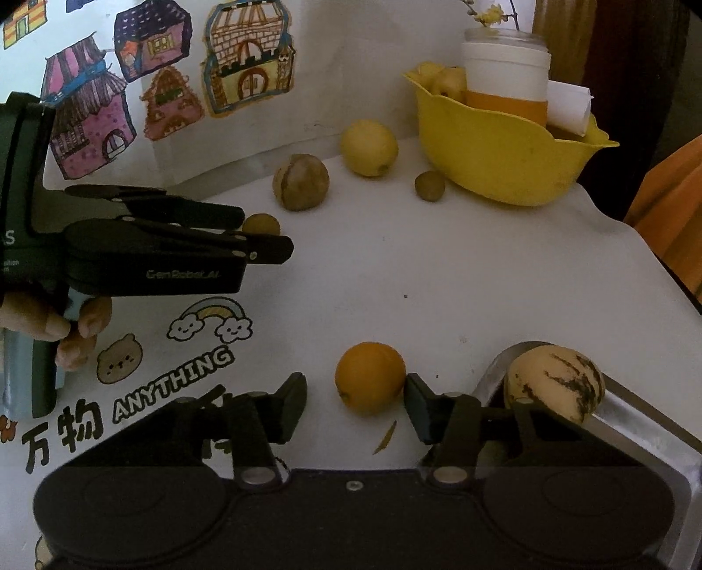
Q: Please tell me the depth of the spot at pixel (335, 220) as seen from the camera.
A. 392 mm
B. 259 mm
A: B
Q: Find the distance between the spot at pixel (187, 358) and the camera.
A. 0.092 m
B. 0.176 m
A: B
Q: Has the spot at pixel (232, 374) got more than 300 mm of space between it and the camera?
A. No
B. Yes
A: A
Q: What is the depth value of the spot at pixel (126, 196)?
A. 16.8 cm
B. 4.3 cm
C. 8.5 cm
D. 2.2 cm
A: A
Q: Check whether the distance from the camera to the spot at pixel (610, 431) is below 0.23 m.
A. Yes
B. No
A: A
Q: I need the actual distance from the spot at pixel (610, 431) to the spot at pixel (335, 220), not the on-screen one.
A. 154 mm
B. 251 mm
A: B
